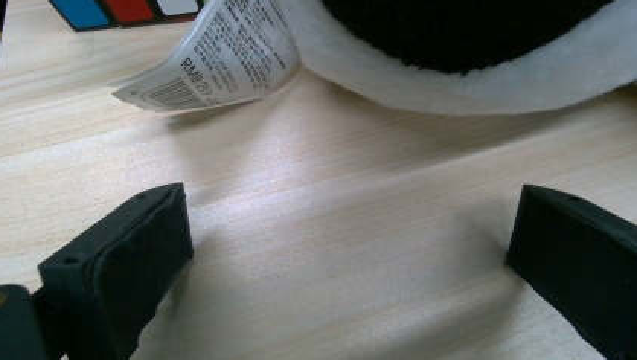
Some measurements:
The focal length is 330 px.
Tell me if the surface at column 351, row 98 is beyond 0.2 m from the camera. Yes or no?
No.
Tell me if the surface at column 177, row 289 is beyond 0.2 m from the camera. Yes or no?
No.
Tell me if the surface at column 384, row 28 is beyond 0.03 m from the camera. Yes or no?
Yes.
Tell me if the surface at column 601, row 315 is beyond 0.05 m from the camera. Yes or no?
Yes.
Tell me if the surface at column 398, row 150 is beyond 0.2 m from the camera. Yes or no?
No.
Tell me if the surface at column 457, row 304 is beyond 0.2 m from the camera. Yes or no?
No.
